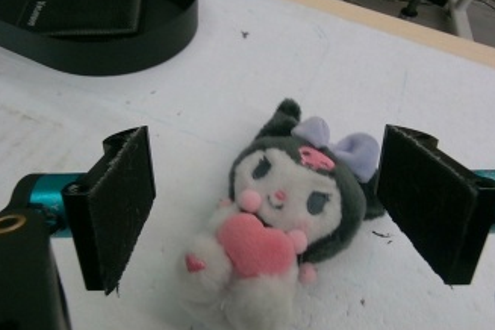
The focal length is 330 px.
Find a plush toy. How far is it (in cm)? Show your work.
Position in the image: (298, 206)
Edges: (230, 183), (323, 260)
Size in pixels = sqrt((323 - 230)^2 + (260 - 183)^2) = 121 px
True size: about 5.6 cm
Distance from the camera = focal length * true size / size in pixels = 330 * 5.6 / 121 = 15.3 cm
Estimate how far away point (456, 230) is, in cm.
7.8
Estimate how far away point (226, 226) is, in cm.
13.4
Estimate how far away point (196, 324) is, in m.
0.15
